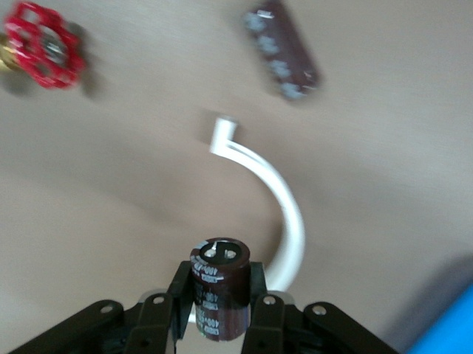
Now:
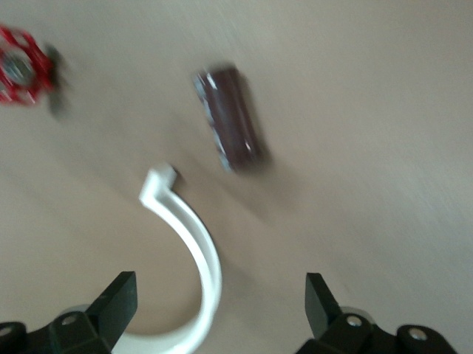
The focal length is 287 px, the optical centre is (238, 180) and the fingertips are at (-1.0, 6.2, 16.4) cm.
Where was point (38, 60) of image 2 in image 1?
[66, 38]
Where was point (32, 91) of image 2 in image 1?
[69, 70]
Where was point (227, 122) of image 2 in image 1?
[286, 51]
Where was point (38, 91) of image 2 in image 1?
[74, 70]
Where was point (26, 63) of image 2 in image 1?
[58, 41]
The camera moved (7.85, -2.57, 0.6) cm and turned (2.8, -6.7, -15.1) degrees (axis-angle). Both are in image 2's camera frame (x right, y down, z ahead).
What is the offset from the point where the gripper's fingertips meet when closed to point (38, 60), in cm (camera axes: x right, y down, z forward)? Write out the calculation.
Match in image 1: (66, 38)
Lens distortion: small
With the camera's turn undone = (66, 38) rotated by (-2.8, 6.7, 15.1) degrees = (149, 29)
Parallax in x = 149 - 38 = 111 px
Pixels from centre = 149 - 238 = -89 px
Depth = (focal length * move right - pixels from centre * move ahead) / parallax = (287 * 7.85 - (-89) * 0.6) / 111 = (2252.95 - (-53.4)) / 111 = 2306.35 / 111 = 20.8 cm
Right of the camera: about -14.7 cm
Down from the camera: about -8.7 cm
From the fingertips = (right, down, depth) - fingertips = (-14.7, -8.7, 20.8) - (-1.0, 6.2, 16.4) = (-13.7, -14.9, 4.4) cm
Between the fingers? no
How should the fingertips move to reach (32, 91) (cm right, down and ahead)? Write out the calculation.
Match in image 1: (69, 70)
Lens distortion: small
With the camera's turn undone = (69, 70) rotated by (-2.8, 6.7, 15.1) degrees = (143, 58)
Parallax in x = 143 - 32 = 111 px
Pixels from centre = 143 - 238 = -95 px
Depth = (focal length * move right - pixels from centre * move ahead) / parallax = (287 * 7.85 - (-95) * 0.6) / 111 = (2252.95 - (-57)) / 111 = 2309.95 / 111 = 20.8 cm
Right of the camera: about -15.2 cm
Down from the camera: about -6.5 cm
From the fingertips = (right, down, depth) - fingertips = (-15.2, -6.5, 20.8) - (-1.0, 6.2, 16.4) = (-14.2, -12.7, 4.4) cm
Between the fingers? no
